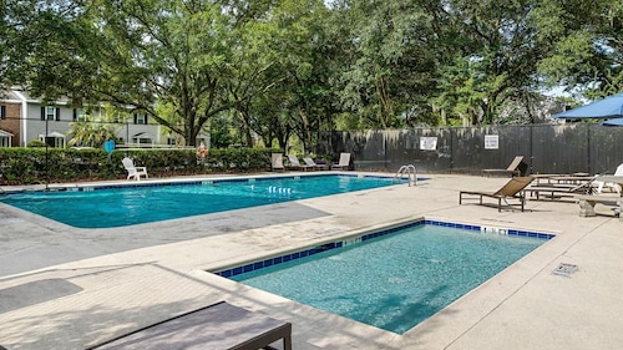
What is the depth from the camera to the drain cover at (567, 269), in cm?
392.4
